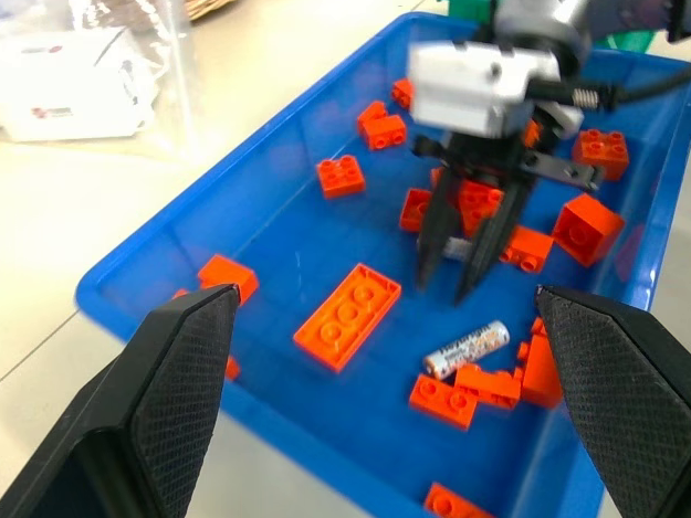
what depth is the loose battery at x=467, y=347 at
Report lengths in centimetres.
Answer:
Around 22.0cm.
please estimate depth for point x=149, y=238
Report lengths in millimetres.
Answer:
Around 222mm.
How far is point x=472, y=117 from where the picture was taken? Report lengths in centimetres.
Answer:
Around 17.4cm.
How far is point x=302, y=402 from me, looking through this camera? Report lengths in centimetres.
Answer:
Around 21.6cm.
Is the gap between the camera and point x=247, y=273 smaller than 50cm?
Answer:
Yes.
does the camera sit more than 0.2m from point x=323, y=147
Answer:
Yes.
